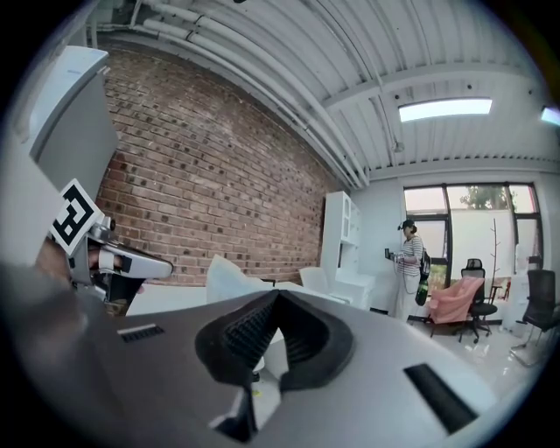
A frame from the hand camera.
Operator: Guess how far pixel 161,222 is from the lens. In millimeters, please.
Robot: Maybe 608 millimeters.
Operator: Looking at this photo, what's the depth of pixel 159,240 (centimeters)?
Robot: Roughly 60 centimeters from the viewpoint.
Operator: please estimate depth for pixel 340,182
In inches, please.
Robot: Pixel 340,182 sits about 93 inches away.
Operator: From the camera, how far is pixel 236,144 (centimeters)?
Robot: Somewhere near 93 centimeters.
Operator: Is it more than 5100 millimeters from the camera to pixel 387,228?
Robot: no
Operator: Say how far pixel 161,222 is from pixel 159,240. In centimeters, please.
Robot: Roughly 10 centimeters in a straight line.
